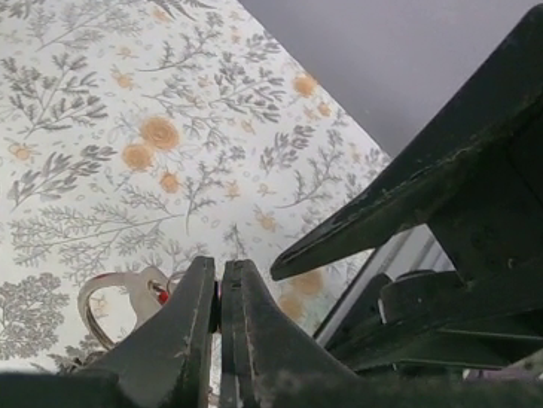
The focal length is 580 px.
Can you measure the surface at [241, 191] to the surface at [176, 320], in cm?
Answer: The actual distance between the surface at [241, 191] and the surface at [176, 320] is close to 49.2 cm.
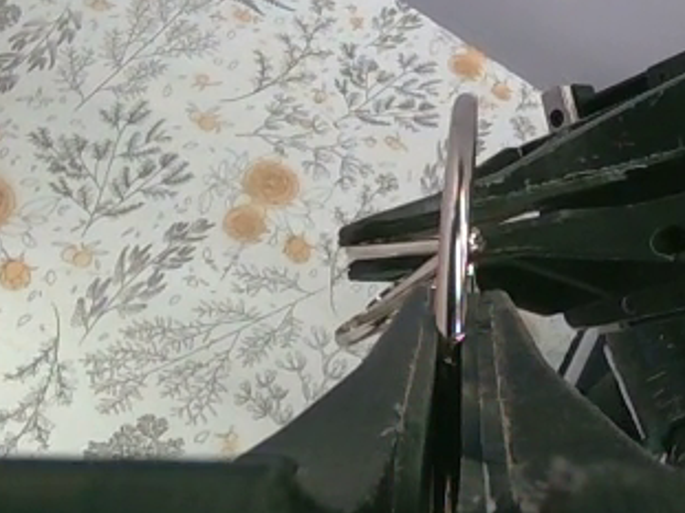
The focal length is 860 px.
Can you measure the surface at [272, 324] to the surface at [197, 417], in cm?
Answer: The actual distance between the surface at [272, 324] and the surface at [197, 417] is close to 7.6 cm.
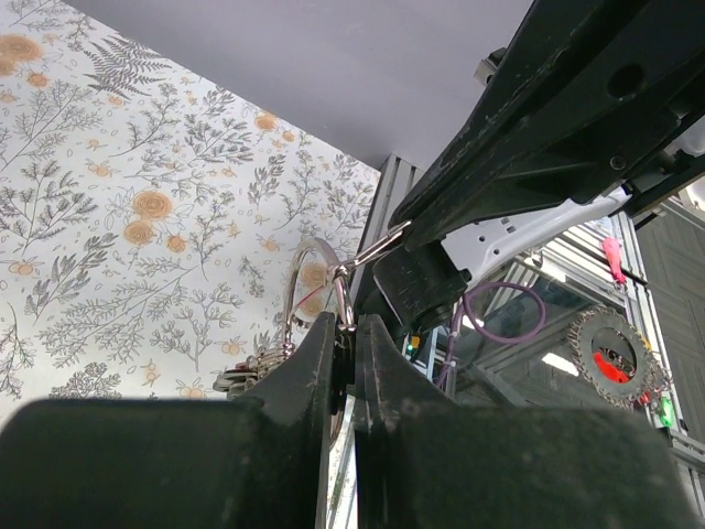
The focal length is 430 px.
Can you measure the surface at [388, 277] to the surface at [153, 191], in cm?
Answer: The actual distance between the surface at [388, 277] and the surface at [153, 191] is close to 28.8 cm.
